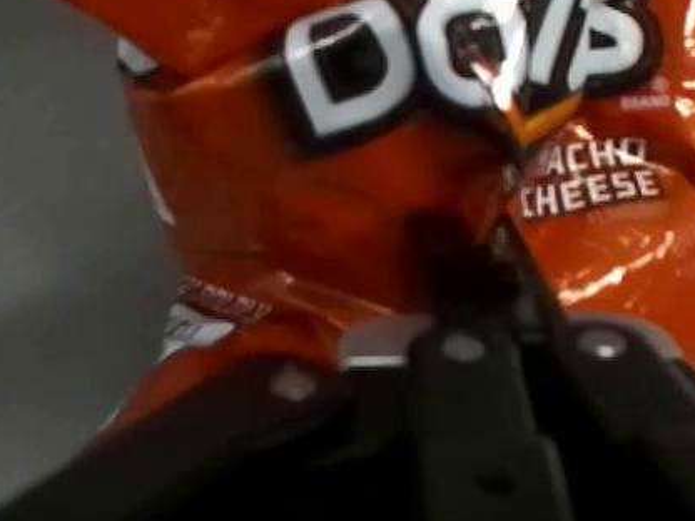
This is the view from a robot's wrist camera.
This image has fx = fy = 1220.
point (218, 132) distance from viewpoint - 0.147 metres
direct distance point (161, 27)–the red chip bag @ (398, 129) - 0.031 metres
lens-to-red chip bag @ (398, 129) distance - 0.146 metres
point (630, 351) z-depth - 0.129 metres
measured distance point (637, 0) to point (630, 351) - 0.054 metres
camera range to point (375, 438) - 0.122 metres
point (603, 131) → point (375, 438) length - 0.061 metres
viewer distance to point (156, 29) - 0.143 metres
